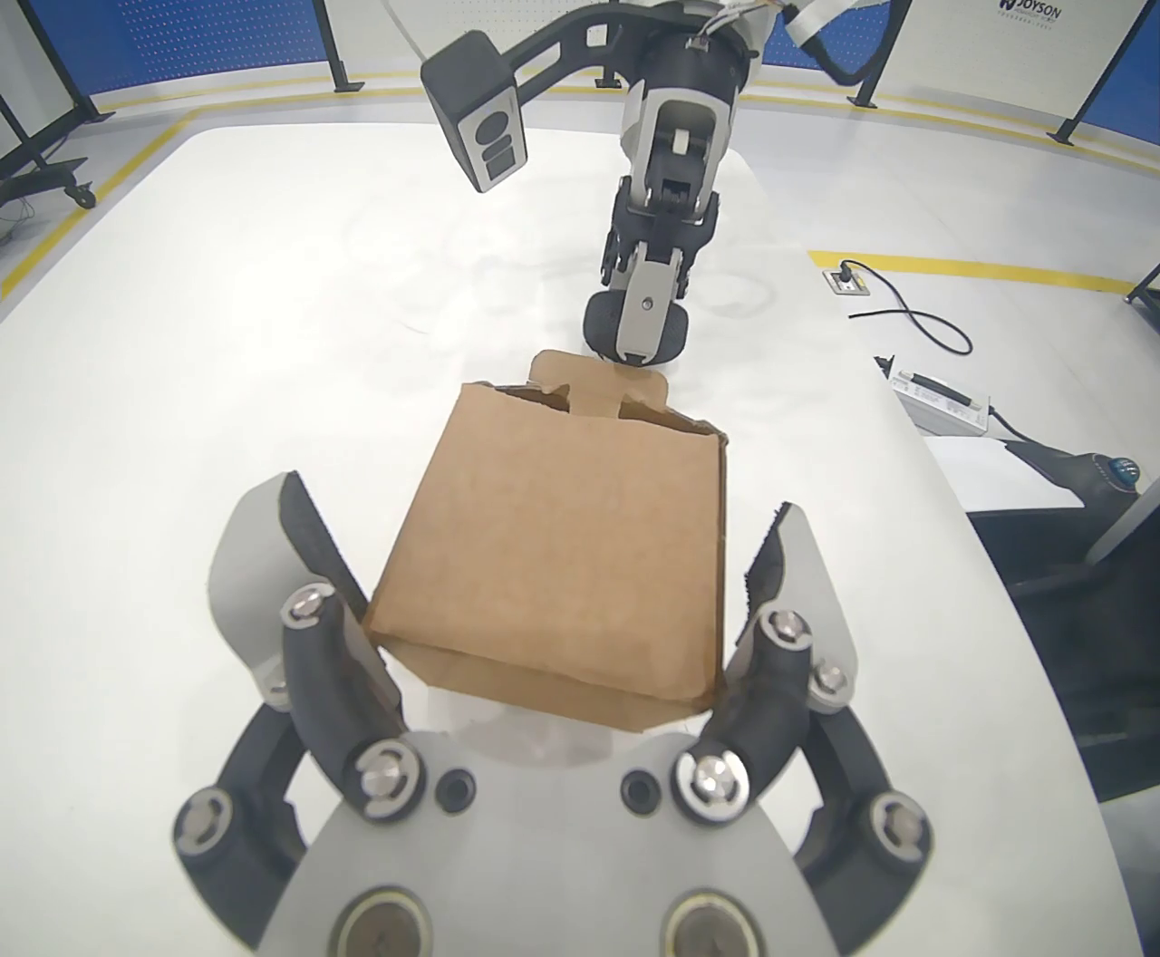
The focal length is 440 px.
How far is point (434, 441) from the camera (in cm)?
22.3
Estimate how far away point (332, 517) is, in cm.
19.6
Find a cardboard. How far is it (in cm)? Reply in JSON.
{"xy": [554, 573], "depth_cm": 10.1}
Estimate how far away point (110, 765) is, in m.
0.137
